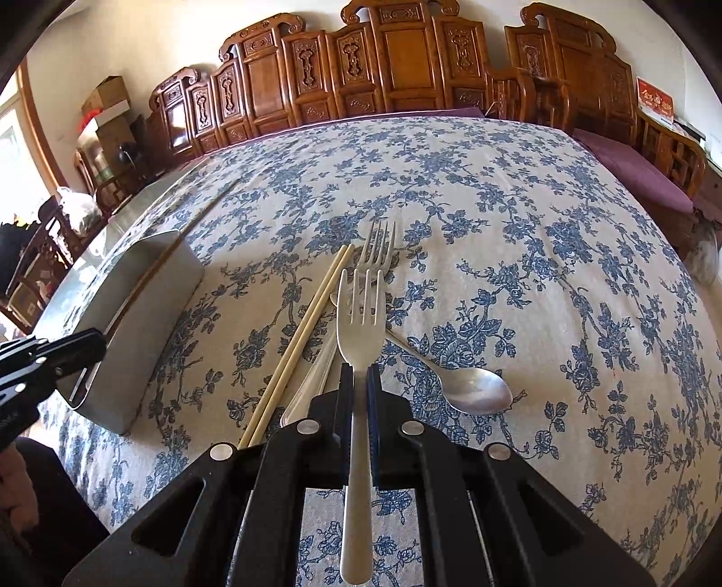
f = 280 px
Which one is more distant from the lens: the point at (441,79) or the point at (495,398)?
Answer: The point at (441,79)
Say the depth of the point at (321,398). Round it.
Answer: Approximately 10 cm
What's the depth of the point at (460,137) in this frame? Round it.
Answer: Approximately 40 cm
